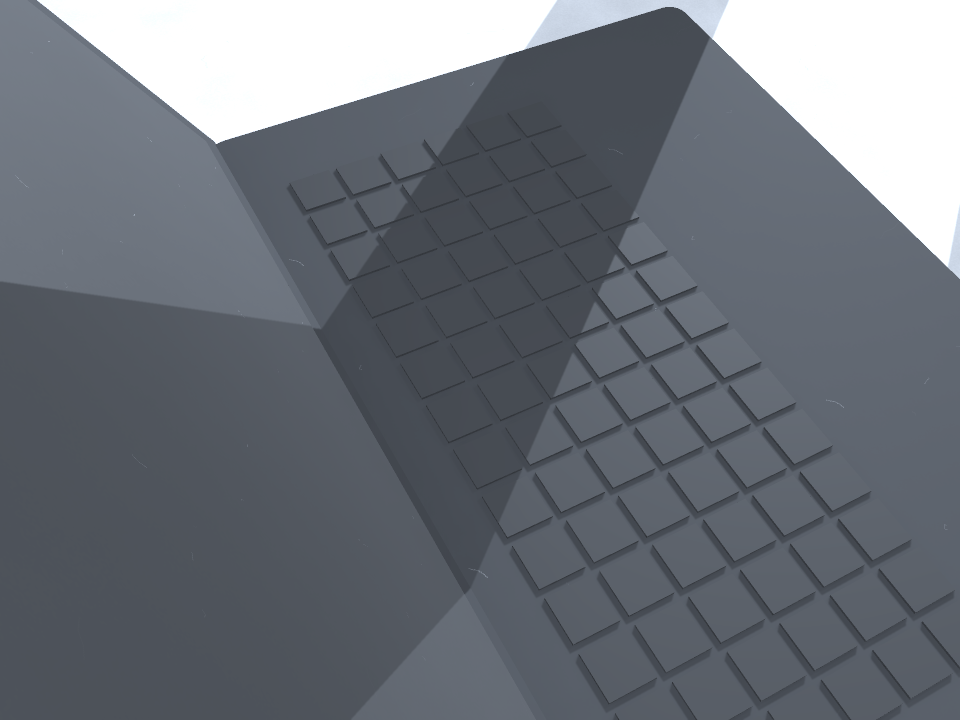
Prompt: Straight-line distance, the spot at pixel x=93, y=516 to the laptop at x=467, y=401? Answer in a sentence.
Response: The Euclidean distance from the spot at pixel x=93, y=516 to the laptop at x=467, y=401 measures 19 cm.

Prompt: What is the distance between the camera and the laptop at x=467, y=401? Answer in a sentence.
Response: The laptop at x=467, y=401 appears at a camera distance of 36 cm.

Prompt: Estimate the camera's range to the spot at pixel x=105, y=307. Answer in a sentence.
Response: The camera is separated from the spot at pixel x=105, y=307 by 23 cm.

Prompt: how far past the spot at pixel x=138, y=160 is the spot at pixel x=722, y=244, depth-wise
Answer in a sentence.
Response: Depth-wise, the spot at pixel x=722, y=244 exceeds the spot at pixel x=138, y=160 by 8 cm.

